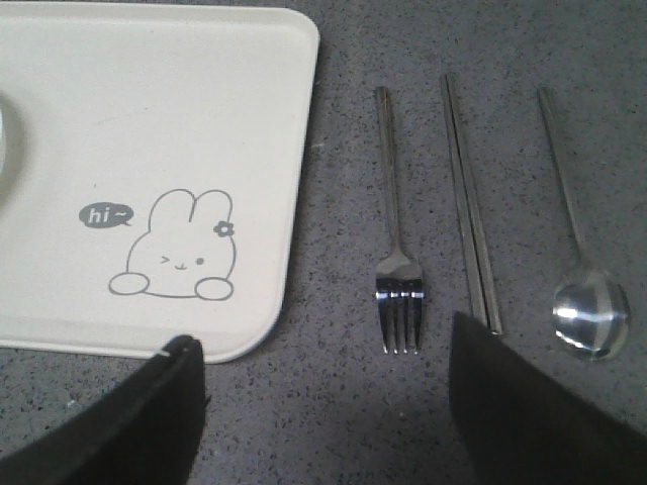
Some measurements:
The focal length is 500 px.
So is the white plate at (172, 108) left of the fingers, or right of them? left
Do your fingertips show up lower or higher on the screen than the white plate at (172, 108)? lower
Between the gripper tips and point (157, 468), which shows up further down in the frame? point (157, 468)
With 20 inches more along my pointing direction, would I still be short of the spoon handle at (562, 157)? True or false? false
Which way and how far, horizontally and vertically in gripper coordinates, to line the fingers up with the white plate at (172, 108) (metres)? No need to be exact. left 0.11; up 0.03
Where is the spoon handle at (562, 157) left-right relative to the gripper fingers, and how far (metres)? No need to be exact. right 0.14
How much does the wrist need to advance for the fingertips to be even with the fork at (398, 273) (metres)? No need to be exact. 0.14
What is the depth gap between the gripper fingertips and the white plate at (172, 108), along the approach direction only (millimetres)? 248
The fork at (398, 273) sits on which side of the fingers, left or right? right
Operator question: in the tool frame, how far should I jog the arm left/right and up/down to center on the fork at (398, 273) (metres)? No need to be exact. right 0.04; down 0.04
